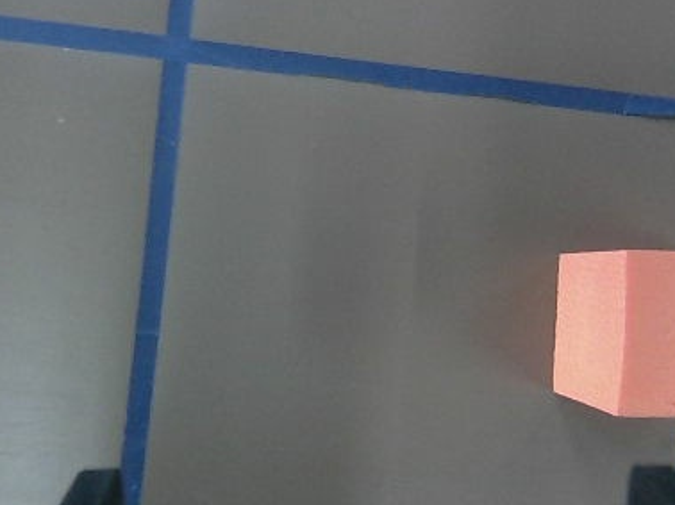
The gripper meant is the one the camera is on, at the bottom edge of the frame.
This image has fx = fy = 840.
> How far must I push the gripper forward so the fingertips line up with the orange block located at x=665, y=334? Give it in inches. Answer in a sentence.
The fingertips would come level with the orange block located at x=665, y=334 after a forward move of 5.7in.
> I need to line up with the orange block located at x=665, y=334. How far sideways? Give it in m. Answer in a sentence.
The left/right gap between the gripper fingers and the orange block located at x=665, y=334 measures 0.112m right.
